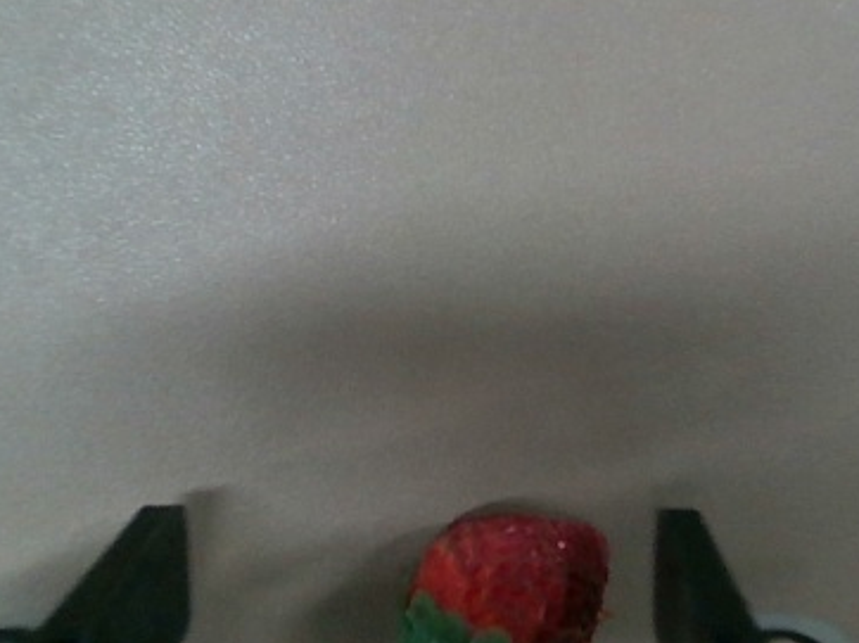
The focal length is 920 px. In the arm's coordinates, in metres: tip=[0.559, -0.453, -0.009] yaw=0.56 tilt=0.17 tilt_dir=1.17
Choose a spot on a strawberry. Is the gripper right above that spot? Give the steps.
Strawberry: pixel (506, 596)
Spot straight below the gripper: (421, 540)
Error right in the image ~ 0.011 m
Error up in the image ~ -0.002 m
Image right, in the arm's axes = (cos(yaw), sin(yaw)) = (cos(0.56), sin(0.56)) = (0.847, 0.531)
Image up, in the arm's axes = (-sin(yaw), cos(yaw)) = (-0.531, 0.847)
Move = error right * image right + error up * image up = 0.011 * (0.847, 0.531) + (-0.002) * (-0.531, 0.847) = (0.010, 0.004) m
Target = tip + move = (0.559, -0.453) + (0.010, 0.004) = (0.569, -0.449) m
Length of the move = sqrt(0.010**2 + 0.004**2) = 0.011 m
Lined up (within 0.02 m)? 0.011 < 0.02, so yes
